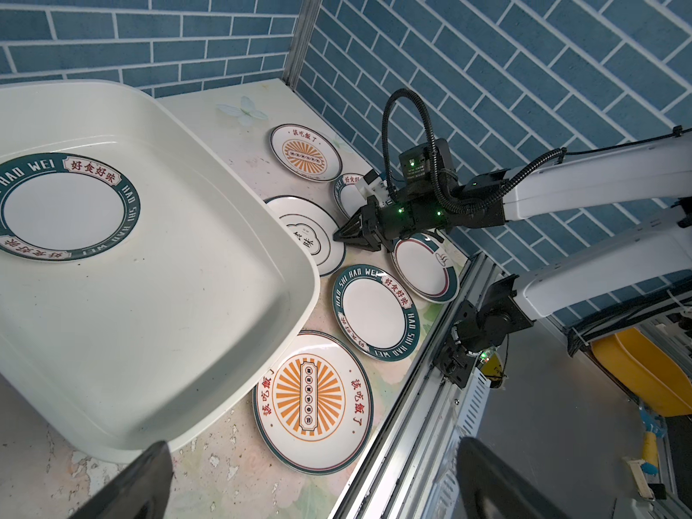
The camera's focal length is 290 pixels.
<question>What's the depth to the yellow tub at (645,377)?</question>
<answer>75.8 centimeters</answer>
<question>Who's farther from the camera here, the spot at pixel (320,163) or the spot at pixel (106,241)?</question>
<answer>the spot at pixel (320,163)</answer>
<question>Give the depth of the spot at pixel (203,393) relative to the camera.</question>
<answer>32.7 centimeters</answer>
